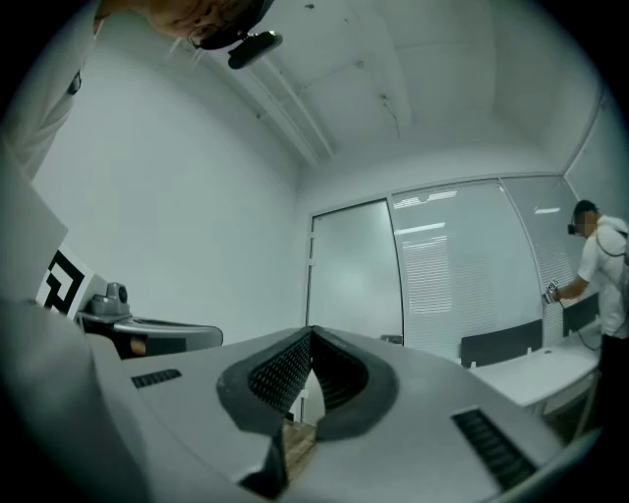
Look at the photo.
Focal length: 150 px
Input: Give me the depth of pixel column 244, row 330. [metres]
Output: 1.090 metres from the camera.
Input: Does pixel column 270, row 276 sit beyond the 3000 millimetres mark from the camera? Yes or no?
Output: No
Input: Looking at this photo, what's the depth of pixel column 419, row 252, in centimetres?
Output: About 110.4 centimetres from the camera.
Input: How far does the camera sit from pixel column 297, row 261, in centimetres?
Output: Depth: 170.4 centimetres.
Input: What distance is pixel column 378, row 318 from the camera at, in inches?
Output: 43.6 inches.
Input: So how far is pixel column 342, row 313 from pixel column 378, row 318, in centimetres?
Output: It's about 32.4 centimetres.
